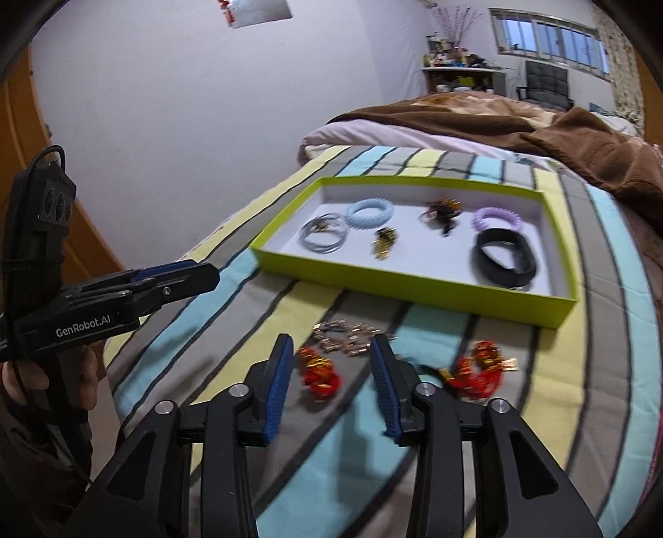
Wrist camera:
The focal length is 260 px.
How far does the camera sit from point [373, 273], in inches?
7.0 in
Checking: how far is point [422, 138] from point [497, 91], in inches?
78.8 in
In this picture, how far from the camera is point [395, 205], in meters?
0.281 m
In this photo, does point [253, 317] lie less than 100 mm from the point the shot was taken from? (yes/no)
No
